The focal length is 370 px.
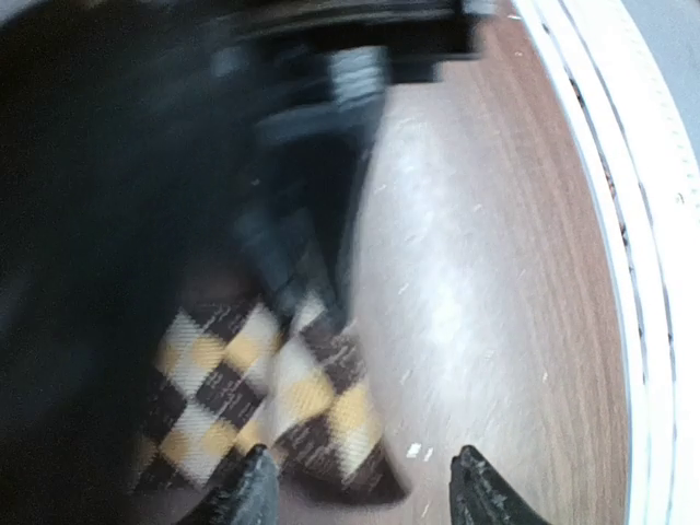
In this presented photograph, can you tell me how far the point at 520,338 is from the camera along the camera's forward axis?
0.502 ft

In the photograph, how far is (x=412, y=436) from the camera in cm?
14.2

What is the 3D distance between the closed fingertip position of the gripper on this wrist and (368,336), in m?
0.058

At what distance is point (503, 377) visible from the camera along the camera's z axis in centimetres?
15.0

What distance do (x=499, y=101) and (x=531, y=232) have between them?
2.75 inches

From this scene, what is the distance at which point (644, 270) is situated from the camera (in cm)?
16.8

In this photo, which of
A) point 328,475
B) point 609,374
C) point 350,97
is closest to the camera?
point 350,97

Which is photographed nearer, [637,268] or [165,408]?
[165,408]

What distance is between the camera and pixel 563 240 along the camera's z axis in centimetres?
16.2

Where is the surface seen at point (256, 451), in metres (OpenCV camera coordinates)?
(-0.027, 0.046, 0.085)

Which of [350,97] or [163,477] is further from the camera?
[163,477]

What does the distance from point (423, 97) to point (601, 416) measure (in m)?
0.186

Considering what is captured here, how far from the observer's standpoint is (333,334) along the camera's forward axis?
11.8 cm

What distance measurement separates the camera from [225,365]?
5.21 inches

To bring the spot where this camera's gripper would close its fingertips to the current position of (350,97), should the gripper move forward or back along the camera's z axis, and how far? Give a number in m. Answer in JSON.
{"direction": "back", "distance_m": 0.028}

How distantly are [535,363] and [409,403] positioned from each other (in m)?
0.062

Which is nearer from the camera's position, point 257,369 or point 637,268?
point 257,369

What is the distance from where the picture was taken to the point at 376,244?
0.148 m

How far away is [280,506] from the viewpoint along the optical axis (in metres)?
0.131

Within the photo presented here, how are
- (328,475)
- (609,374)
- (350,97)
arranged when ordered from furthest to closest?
(609,374), (328,475), (350,97)

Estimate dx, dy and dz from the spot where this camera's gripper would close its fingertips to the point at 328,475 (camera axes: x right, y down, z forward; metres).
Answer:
(-0.011, 0.012, 0.013)

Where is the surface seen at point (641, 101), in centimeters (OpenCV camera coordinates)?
(19.4, -11.9, 18.3)

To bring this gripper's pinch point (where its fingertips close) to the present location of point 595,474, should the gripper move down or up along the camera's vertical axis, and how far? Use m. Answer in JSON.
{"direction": "down", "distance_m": 0.057}

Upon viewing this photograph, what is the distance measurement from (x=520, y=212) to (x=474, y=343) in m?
0.065

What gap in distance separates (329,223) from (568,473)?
6.86 inches

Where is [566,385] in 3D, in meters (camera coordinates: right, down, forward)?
(0.100, 0.054, 0.154)

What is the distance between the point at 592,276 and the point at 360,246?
12.0 cm
